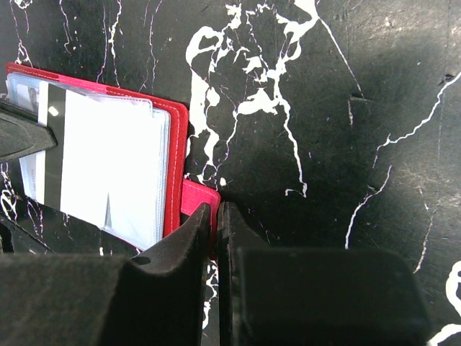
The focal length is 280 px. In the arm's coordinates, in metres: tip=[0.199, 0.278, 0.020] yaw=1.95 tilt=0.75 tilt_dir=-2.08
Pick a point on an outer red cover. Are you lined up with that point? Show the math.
Outer red cover: pixel (178, 111)
Where the gripper would land if lowered vertically: (221, 203)
Gap right in the image ≈ -0.023 m
Gap up in the image ≈ 0.049 m
Image right, in the arm's axes = (cos(yaw), sin(yaw)) = (cos(1.95), sin(1.95)) = (-0.370, 0.929)
Image up, in the arm's axes = (-sin(yaw), cos(yaw)) = (-0.929, -0.370)
Move = gap right × image right + gap up × image up = -0.023 × (-0.370, 0.929) + 0.049 × (-0.929, -0.370) = (-0.037, -0.039) m
New position = tip + move = (0.199, 0.278) + (-0.037, -0.039) = (0.162, 0.239) m
Distance to move = √((-0.037)² + (-0.039)²) = 0.054 m
Lined up (within 0.02 m)? 0.054 ≥ 0.02, so no
